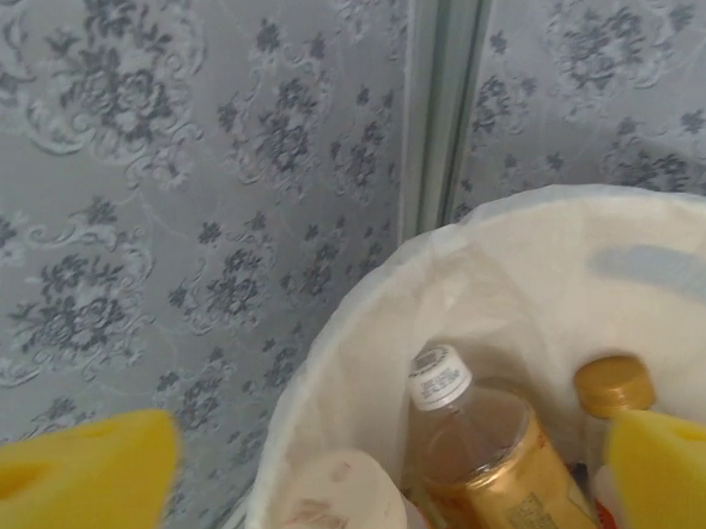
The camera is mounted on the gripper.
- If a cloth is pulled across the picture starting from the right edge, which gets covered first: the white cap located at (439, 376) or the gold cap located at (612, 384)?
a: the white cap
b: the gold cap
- b
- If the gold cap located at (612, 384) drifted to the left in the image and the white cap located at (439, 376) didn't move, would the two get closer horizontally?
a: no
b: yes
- b
